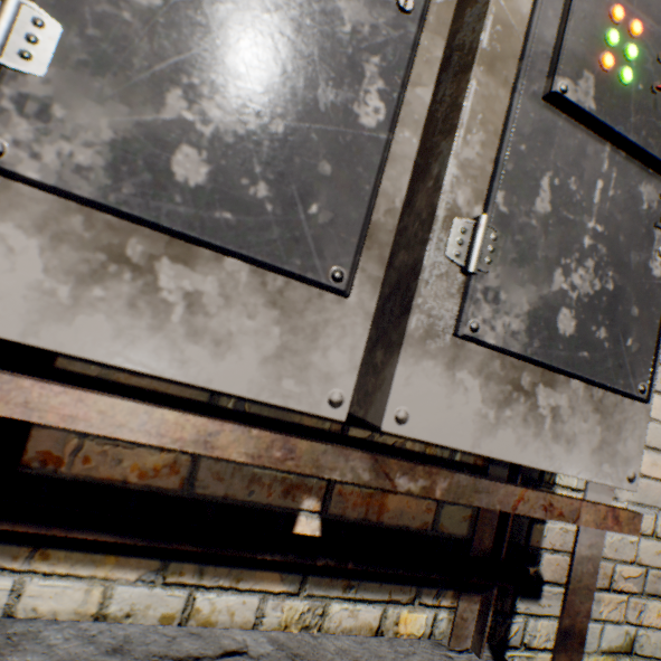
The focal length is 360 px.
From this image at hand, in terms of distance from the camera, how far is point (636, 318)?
72 cm

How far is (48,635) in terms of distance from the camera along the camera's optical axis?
1.96ft

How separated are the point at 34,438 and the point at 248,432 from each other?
48 centimetres

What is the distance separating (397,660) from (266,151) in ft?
3.42

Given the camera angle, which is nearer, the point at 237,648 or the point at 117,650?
the point at 117,650

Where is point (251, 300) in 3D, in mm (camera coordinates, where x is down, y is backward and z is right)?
(-41, -484, -109)

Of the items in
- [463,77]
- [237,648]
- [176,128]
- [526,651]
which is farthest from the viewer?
[526,651]

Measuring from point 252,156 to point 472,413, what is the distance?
20.3 inches

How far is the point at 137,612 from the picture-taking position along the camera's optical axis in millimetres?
698

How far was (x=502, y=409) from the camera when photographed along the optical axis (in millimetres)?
620

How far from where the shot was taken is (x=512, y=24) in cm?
65

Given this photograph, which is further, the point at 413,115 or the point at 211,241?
the point at 413,115

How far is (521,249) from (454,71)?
1.20 ft

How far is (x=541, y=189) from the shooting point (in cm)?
64

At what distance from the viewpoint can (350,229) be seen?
1.71 feet

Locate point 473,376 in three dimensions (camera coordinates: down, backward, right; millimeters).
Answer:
(77, -601, 237)

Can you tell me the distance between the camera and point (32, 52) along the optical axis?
0.40m

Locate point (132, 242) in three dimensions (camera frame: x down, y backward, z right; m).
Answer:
(-0.11, -0.44, -0.25)

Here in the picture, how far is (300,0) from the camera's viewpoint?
1.66 feet

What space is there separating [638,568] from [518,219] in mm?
1295

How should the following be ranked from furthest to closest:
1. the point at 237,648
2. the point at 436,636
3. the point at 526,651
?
the point at 526,651 → the point at 436,636 → the point at 237,648

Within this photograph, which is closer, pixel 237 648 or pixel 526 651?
pixel 237 648

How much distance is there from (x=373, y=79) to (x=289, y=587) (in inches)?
39.5
